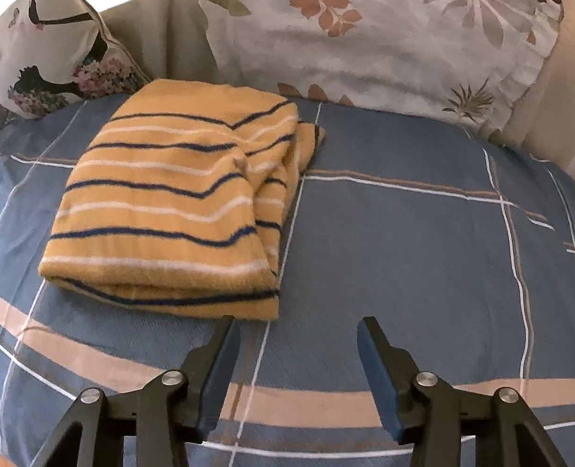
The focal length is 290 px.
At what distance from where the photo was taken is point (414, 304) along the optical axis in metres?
0.208

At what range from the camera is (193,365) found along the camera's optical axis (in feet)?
0.264

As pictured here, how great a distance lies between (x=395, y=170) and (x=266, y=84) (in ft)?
0.756

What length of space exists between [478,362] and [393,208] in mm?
161

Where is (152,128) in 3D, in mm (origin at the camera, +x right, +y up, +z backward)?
(-124, 96, -231)

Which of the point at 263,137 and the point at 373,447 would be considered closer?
the point at 373,447

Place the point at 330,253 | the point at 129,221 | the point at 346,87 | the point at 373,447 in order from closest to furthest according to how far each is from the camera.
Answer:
the point at 373,447
the point at 129,221
the point at 330,253
the point at 346,87

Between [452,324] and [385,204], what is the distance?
12.7 cm

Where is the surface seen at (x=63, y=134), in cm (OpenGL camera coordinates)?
(-36.4, 16.5, -34.4)

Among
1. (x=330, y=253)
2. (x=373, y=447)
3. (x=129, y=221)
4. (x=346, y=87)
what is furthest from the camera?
(x=346, y=87)

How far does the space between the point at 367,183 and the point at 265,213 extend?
125 millimetres

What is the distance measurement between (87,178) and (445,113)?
455 millimetres

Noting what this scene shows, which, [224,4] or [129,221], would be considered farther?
[224,4]

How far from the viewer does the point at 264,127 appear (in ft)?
0.845

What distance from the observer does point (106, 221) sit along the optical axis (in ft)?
0.601

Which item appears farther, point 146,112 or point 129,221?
point 146,112

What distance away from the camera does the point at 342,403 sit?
0.167 metres

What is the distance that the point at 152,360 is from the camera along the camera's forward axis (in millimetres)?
178

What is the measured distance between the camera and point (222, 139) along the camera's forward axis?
0.740ft

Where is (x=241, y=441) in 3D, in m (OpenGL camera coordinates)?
(-0.031, -0.134, -0.150)

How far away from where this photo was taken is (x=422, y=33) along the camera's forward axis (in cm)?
25.2

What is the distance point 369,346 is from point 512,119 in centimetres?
47.5

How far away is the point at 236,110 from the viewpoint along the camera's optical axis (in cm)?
26.0
